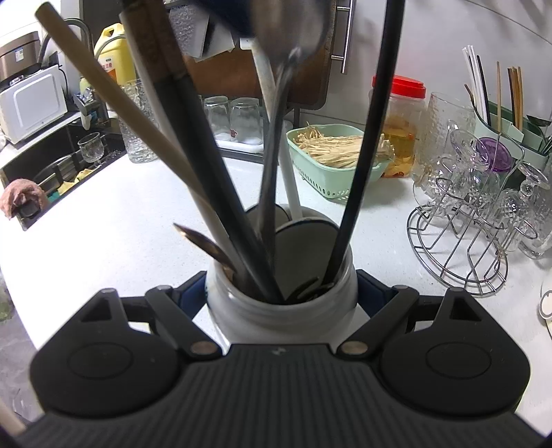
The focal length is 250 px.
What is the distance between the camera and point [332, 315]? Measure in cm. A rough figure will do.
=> 9 cm
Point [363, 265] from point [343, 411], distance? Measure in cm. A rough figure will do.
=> 24 cm
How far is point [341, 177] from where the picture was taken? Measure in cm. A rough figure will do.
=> 31 cm
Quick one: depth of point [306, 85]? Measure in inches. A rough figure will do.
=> 16 in
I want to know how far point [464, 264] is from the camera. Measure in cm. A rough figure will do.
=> 26 cm
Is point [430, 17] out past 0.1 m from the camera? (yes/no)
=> yes
